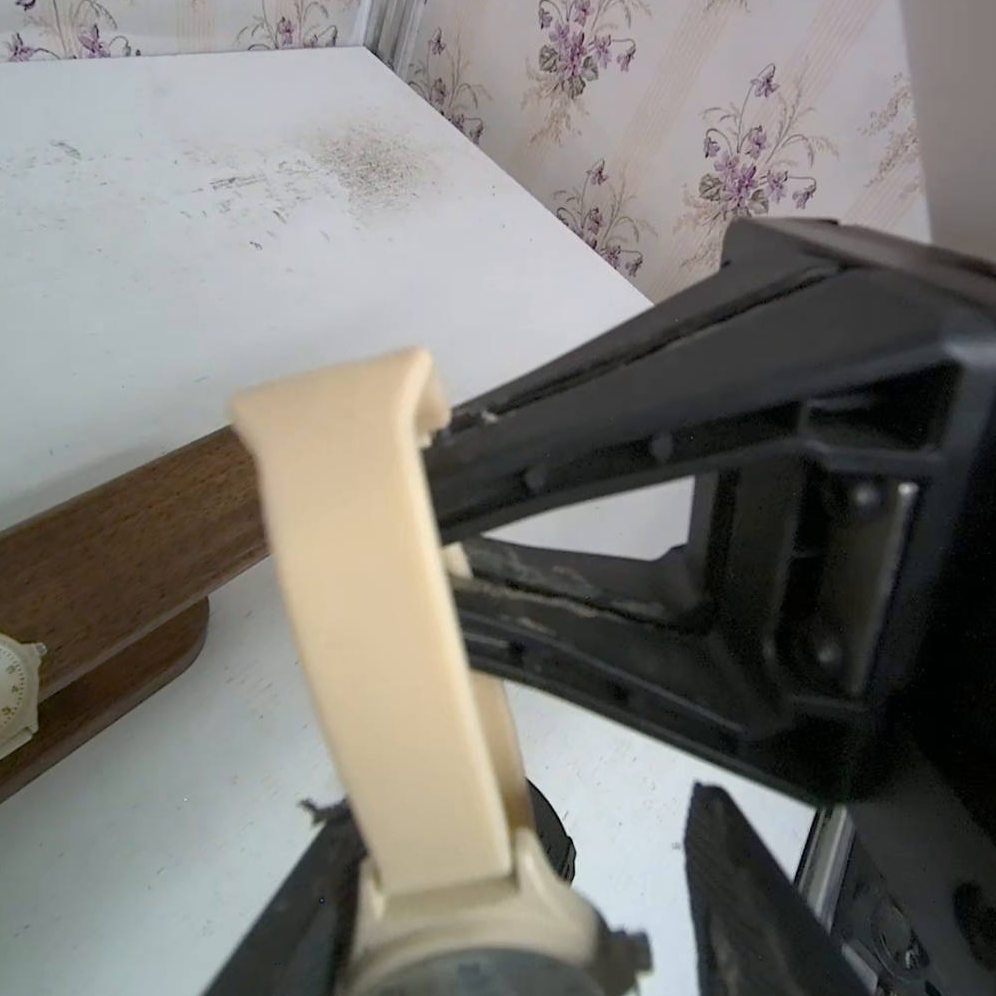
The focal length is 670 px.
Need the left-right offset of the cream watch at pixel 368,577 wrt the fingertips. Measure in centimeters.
Left 1.5 cm

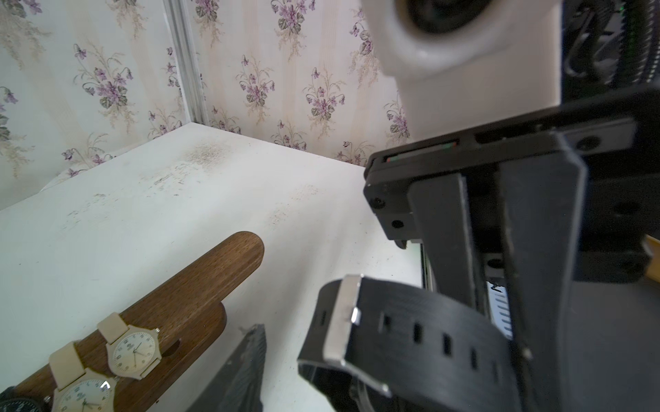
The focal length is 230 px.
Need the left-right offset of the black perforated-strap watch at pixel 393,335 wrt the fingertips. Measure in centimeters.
Right 1.7 cm

